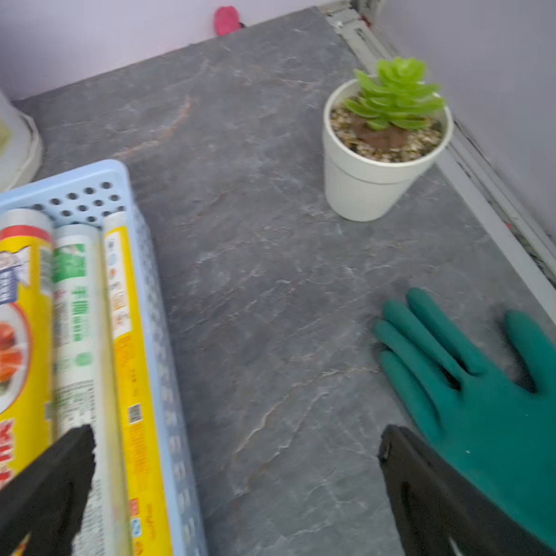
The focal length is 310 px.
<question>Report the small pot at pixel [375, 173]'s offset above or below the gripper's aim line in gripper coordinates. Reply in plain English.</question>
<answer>For the arm to point straight at the small pot at pixel [375, 173], its up/down shift in the end effector's frame is 4.6 cm up.</answer>
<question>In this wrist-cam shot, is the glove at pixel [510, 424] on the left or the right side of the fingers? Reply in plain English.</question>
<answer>Relative to my fingers, the glove at pixel [510, 424] is on my right.</answer>
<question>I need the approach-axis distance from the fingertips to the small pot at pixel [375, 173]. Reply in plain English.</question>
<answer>Counting only the direction the gripper points, the small pot at pixel [375, 173] is ahead of the jaw tips by 17.7 cm.</answer>
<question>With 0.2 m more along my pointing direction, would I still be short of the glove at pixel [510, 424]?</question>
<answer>no</answer>
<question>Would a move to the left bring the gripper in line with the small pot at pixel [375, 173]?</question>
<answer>no</answer>
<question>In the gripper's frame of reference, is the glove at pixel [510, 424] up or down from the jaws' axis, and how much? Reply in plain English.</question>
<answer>The up/down move of the end effector in its own frame that lines it up with the glove at pixel [510, 424] is 9.0 cm down.</answer>
